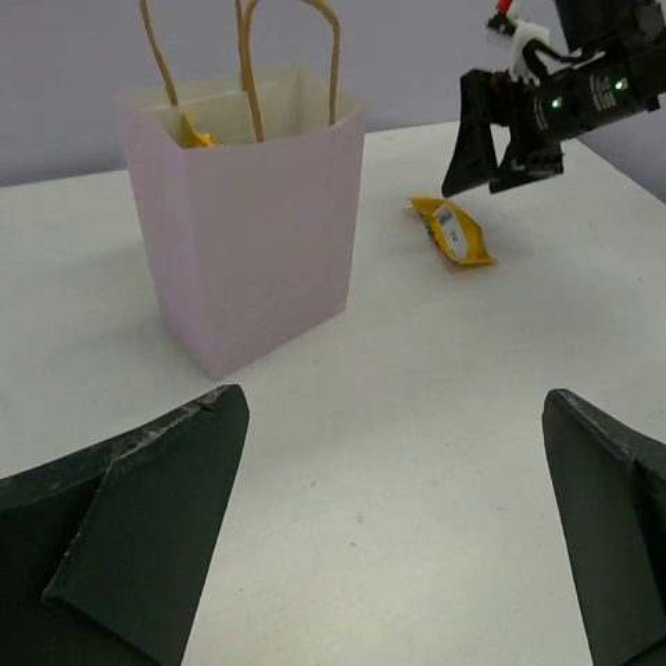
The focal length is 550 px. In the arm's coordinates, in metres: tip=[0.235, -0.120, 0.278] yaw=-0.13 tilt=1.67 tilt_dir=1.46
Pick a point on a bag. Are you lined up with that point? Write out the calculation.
Bag: at (244, 163)
Spot straight below the gripper: (324, 662)
Error right in the image ≈ -0.093 m
Error up in the image ≈ 0.227 m
Image right, in the arm's axes = (cos(yaw), sin(yaw)) = (cos(-0.13), sin(-0.13)) = (0.992, -0.130)
Image up, in the arm's axes = (-sin(yaw), cos(yaw)) = (0.130, 0.992)
Move = error right × image right + error up × image up = -0.093 × (0.992, -0.130) + 0.227 × (0.130, 0.992) = (-0.063, 0.237) m
Target = tip + move = (0.235, -0.120) + (-0.063, 0.237) = (0.172, 0.117) m
Distance to move = √((-0.063)² + 0.237²) = 0.245 m
Lined up (within 0.02 m)? 0.245 ≥ 0.02, so no
